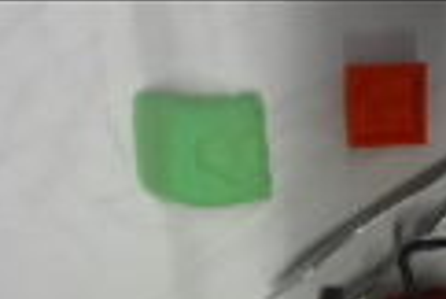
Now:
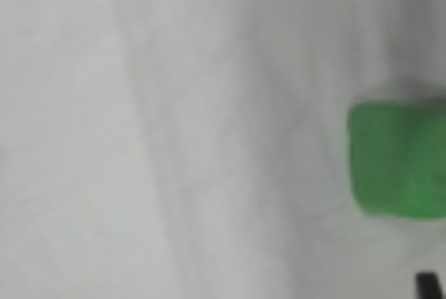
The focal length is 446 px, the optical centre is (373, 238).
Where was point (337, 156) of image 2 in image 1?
[125, 143]
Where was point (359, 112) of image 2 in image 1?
[135, 101]
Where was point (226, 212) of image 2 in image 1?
[14, 191]
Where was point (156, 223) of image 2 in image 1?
out of view
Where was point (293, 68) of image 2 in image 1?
[75, 53]
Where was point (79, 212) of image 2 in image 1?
out of view
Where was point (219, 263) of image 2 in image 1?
[9, 243]
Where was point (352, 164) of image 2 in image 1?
[134, 151]
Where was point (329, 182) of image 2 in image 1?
[119, 168]
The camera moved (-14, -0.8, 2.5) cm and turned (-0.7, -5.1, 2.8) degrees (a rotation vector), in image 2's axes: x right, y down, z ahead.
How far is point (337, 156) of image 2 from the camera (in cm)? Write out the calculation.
In image 1: (125, 143)
Lens distortion: small
Corrected for the turn = (125, 143) rotated by (0.7, 5.1, -2.8) degrees = (170, 152)
Shift in x = 170 − 337 = -167 px
Pixels from centre = 170 − 373 = -203 px
Depth = (focal length × move right − pixels from centre × move ahead) ÷ shift = (446 × (-14) − (-203) × 2.5) ÷ (-167) = (-6244 − (-507.5)) ÷ (-167) = -5736.5 ÷ (-167) = 34.4 cm
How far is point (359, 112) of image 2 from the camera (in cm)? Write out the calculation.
In image 1: (135, 101)
Lens distortion: small
Corrected for the turn = (135, 101) rotated by (0.7, 5.1, -2.8) degrees = (177, 111)
Shift in x = 177 − 359 = -182 px
Pixels from centre = 177 − 373 = -196 px
Depth = (focal length × move right − pixels from centre × move ahead) ÷ shift = (446 × (-14) − (-196) × 2.5) ÷ (-182) = (-6244 − (-490)) ÷ (-182) = -5754 ÷ (-182) = 31.6 cm
